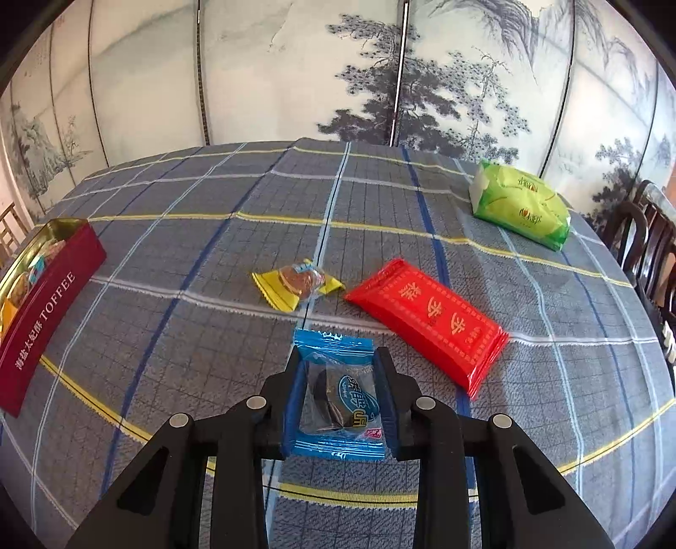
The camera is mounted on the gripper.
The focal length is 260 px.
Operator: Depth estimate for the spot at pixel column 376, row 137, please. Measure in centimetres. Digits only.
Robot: 55.1
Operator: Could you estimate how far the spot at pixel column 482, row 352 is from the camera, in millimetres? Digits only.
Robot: 146
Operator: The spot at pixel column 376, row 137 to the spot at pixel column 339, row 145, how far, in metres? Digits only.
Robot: 0.177
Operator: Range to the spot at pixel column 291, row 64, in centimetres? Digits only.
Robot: 42.8
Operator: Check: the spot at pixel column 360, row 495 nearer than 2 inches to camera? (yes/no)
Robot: no
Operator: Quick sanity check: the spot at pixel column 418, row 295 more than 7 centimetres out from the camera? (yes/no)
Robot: yes
